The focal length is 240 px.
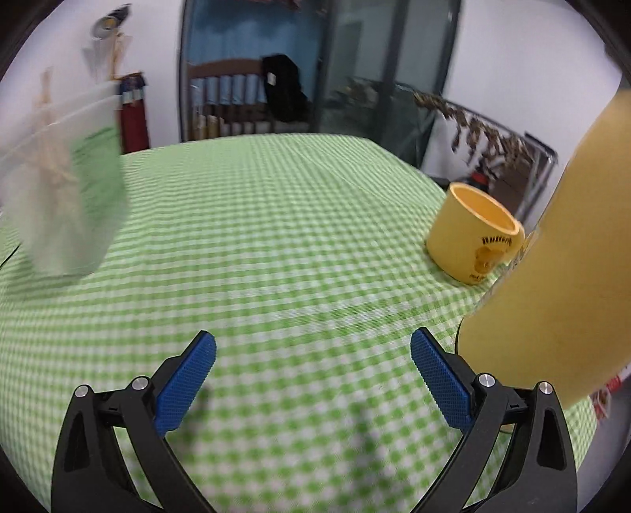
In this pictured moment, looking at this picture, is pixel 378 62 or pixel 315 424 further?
pixel 378 62

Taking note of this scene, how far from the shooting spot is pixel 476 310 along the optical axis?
0.166 m

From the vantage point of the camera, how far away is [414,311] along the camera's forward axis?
19.4cm

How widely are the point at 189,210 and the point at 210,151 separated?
0.219m

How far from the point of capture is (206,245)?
0.220m

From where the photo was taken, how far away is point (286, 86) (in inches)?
29.94

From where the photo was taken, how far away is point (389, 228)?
27.9 cm

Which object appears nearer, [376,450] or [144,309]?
[376,450]

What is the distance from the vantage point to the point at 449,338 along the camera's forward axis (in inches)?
6.93

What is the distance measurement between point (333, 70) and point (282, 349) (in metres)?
2.108

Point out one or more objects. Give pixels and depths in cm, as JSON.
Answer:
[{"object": "yellow mug", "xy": [473, 233], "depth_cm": 19.9}]

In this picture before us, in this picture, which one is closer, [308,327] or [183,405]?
[183,405]

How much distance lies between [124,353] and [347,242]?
228 millimetres

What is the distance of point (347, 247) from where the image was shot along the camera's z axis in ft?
0.796

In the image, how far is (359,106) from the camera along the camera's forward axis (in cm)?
179.6

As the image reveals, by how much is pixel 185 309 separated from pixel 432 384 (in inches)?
6.75

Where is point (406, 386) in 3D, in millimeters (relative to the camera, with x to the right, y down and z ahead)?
(64, 88, 145)

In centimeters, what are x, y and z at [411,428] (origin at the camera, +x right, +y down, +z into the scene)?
(6.4, 11.0, 12.2)
